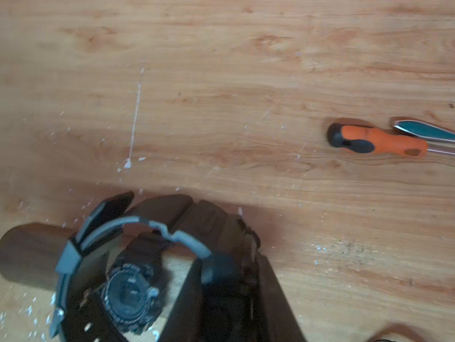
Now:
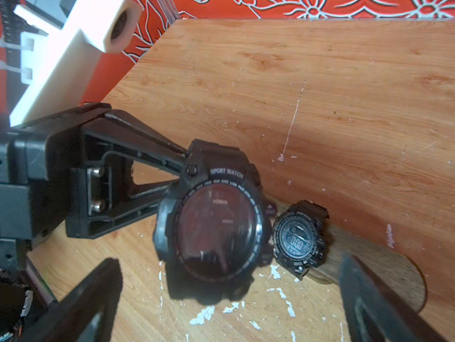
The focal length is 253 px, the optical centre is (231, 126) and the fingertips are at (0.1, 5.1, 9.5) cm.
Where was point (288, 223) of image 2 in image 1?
[117, 280]
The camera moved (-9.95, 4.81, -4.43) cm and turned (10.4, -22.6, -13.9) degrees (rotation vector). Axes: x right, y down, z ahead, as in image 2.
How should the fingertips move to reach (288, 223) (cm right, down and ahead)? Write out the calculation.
In image 1: (117, 280)
Lens distortion: small
Without the rotation = (117, 280) rotated by (-10.4, 22.6, 13.9) degrees = (179, 305)
Shift in x = 179 - 288 = -109 px
Pixels from centre = 179 - 231 = -52 px
Depth = (focal length * move right - pixels from centre * move ahead) / shift = (253 * (-9.95) - (-52) * (-4.43)) / (-109) = (-2517.35 - 230.36) / (-109) = -2747.71 / (-109) = 25.2 cm
Right of the camera ~ 5.7 cm
Down from the camera ~ 9.1 cm
From the fingertips = (right, down, depth) - fingertips = (5.7, 9.1, 25.2) - (0.1, 5.1, 9.5) = (5.6, 4.0, 15.7) cm
Would closing now pinch that exact spot? no
